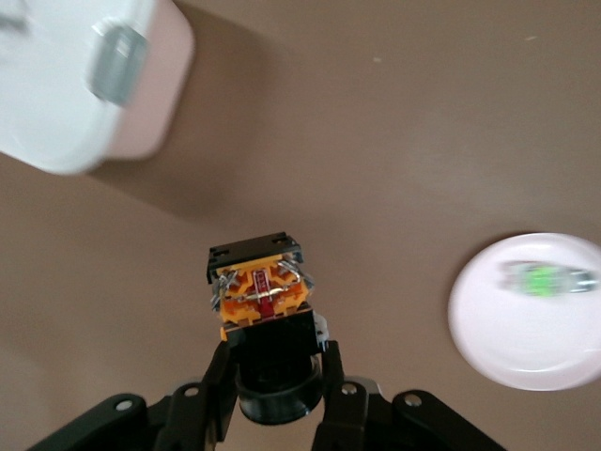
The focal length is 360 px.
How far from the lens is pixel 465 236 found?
432mm

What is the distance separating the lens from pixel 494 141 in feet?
1.368

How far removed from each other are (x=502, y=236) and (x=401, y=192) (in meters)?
0.128

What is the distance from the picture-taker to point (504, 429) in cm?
44.4

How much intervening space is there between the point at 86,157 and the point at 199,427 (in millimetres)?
320

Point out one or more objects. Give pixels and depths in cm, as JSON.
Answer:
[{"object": "switch", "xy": [260, 287], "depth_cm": 13.2}, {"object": "pink plate", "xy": [507, 349], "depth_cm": 43.3}]

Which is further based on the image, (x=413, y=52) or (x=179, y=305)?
(x=179, y=305)

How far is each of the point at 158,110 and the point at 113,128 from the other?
0.103m

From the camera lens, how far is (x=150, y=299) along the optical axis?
1.674 feet

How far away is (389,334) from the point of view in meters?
0.458

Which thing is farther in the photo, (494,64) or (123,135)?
(494,64)

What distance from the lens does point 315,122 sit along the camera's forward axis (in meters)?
0.450

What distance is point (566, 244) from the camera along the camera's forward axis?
403mm

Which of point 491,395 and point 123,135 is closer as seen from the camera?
point 123,135

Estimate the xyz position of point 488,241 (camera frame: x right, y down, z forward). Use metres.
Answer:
(0.220, 0.018, 0.428)

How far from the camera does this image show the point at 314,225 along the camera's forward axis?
1.516 feet

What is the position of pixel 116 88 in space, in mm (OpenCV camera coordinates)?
(-166, -123, 322)

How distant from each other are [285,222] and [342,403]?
366mm
